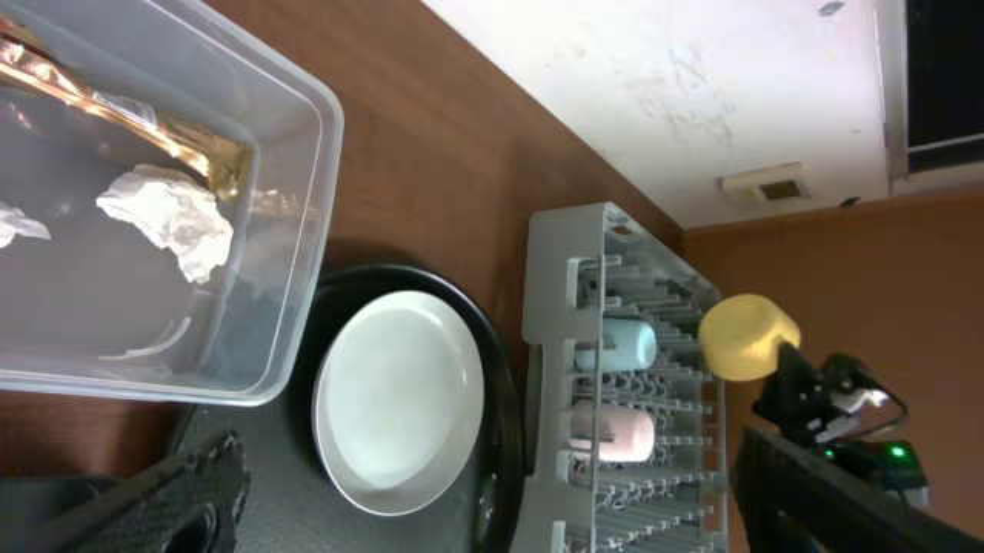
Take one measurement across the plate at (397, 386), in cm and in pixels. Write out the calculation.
Physical size ≈ 18.7 cm
Opposite edges: (398, 292), (398, 515)
Apparent size = 515 − 292 = 223 px
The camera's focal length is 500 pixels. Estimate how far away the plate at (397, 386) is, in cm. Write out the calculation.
Depth = focal length × physical size / apparent size = 500 × 18.7 / 223 = 41.9 cm
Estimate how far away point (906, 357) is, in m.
0.830
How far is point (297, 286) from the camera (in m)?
0.276
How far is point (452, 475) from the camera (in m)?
0.465
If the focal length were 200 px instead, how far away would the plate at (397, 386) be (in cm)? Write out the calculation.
Depth = focal length × physical size / apparent size = 200 × 18.7 / 223 = 16.8 cm
